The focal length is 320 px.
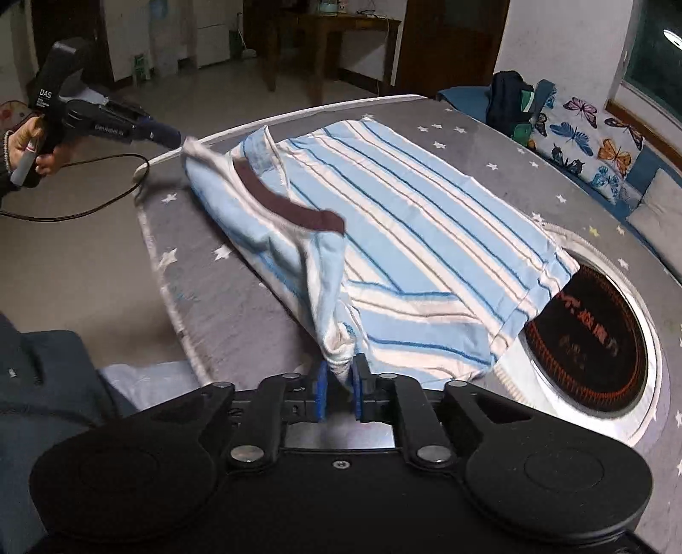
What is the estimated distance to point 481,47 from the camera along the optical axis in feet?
5.824

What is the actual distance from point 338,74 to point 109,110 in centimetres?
323.3

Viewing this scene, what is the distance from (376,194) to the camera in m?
0.401

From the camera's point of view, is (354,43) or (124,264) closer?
(124,264)

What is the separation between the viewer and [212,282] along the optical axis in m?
0.302

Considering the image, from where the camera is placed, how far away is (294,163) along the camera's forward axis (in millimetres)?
437

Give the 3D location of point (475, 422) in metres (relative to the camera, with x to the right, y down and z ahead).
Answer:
(0.032, 0.033, 0.067)

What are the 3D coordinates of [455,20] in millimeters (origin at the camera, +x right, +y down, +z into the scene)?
(908, -2124, 1786)

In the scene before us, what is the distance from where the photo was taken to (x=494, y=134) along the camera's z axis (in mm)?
609

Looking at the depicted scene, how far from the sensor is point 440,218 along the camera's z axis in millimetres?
383

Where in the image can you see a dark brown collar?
(294, 209)

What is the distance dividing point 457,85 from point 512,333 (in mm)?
2639

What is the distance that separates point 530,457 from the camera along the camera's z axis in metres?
0.050

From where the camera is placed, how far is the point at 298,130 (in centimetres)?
52.7

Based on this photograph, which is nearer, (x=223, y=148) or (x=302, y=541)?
(x=302, y=541)

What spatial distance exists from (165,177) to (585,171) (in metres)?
1.776

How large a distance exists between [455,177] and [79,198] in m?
2.177

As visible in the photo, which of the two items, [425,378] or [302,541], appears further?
[425,378]
